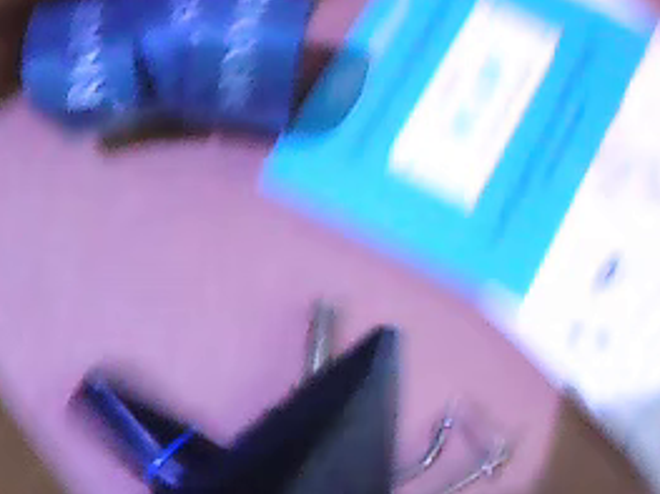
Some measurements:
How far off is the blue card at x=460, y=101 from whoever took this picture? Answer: I'd estimate 263 millimetres.
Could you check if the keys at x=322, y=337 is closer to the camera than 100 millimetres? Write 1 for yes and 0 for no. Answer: 0
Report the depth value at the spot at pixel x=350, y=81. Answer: I'd say 263 millimetres.
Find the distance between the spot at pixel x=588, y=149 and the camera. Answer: Close to 261 millimetres.
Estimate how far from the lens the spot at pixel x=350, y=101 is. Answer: The camera is 262 millimetres from the spot at pixel x=350, y=101.
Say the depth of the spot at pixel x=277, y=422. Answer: Roughly 109 millimetres from the viewpoint.
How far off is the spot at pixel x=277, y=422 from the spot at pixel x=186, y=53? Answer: Around 138 millimetres, point to point.
